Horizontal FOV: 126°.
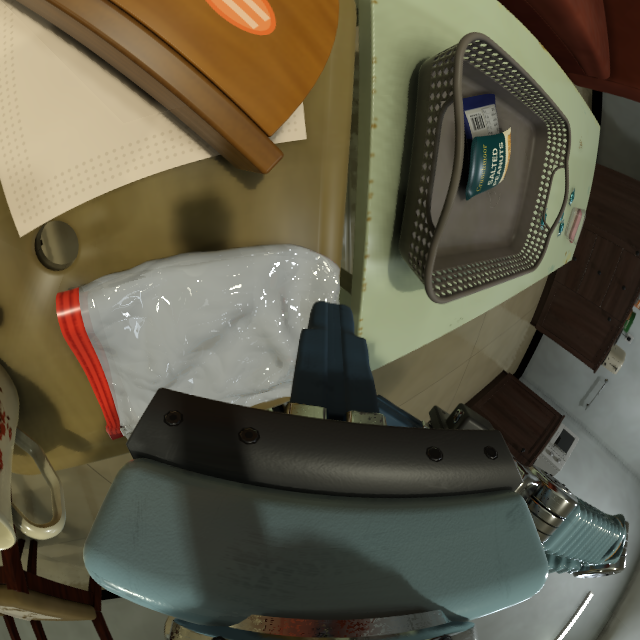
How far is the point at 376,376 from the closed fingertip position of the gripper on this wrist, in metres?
1.070

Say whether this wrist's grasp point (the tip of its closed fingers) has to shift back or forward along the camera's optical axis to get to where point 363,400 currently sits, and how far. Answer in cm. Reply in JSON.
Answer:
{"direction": "back", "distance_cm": 6.6}

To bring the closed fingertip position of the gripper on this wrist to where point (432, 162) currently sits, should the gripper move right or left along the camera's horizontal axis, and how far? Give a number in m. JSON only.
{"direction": "right", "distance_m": 0.100}

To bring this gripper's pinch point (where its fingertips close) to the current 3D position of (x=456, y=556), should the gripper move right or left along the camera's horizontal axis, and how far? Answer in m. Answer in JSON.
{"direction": "right", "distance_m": 0.021}

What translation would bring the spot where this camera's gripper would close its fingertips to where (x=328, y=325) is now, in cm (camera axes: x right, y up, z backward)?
(-0.1, 0.1, 2.8)

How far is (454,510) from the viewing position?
4.6cm

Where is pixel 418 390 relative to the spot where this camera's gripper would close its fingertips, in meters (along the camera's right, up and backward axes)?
(0.533, -0.381, -1.340)

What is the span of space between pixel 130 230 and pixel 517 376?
3.847m

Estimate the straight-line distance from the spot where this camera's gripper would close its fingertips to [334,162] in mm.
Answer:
98

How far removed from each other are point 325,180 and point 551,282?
8.842ft

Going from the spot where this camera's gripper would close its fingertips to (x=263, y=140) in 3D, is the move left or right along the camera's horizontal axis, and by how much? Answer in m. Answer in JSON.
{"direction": "left", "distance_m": 0.025}

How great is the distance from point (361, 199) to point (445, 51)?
7.31 inches

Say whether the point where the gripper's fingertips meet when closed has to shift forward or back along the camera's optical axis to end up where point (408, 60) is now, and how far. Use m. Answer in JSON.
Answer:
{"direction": "forward", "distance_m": 0.052}

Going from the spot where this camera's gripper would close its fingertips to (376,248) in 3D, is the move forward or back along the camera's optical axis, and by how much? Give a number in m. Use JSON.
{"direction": "forward", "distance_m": 0.165}

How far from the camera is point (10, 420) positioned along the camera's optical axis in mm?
92

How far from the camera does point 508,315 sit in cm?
175.3

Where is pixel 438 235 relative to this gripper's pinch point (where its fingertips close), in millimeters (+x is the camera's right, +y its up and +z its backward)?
(104, 80, -90)

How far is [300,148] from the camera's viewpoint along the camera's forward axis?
14.2 cm

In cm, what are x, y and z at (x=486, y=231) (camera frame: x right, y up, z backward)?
(28.2, 15.0, -42.1)

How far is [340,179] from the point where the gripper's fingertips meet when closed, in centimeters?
9.1
